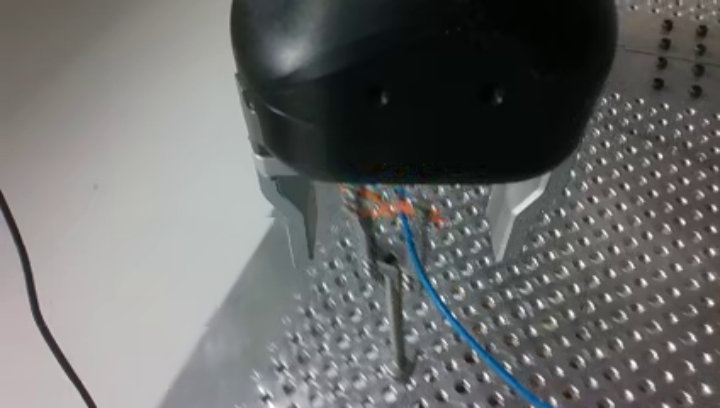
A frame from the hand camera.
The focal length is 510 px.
**Question:** what is distance of the spot at (493,390) to the camera
**Answer:** 31.2 cm.

**Question:** How distant is the spot at (568,223) from the spot at (652,187)?
**Answer:** 7.5 cm.

**Question:** Does the spot at (219,383) or the spot at (652,187) sit farther from the camera?
**Answer:** The spot at (652,187).

